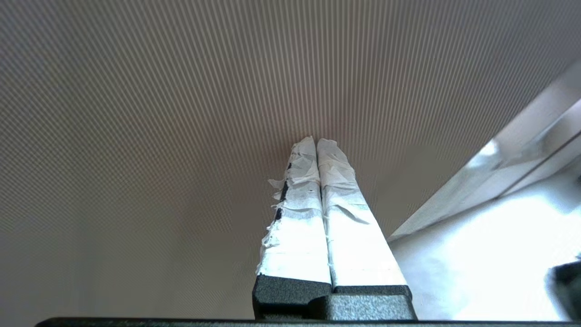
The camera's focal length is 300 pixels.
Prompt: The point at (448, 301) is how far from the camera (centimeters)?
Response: 115.1 cm

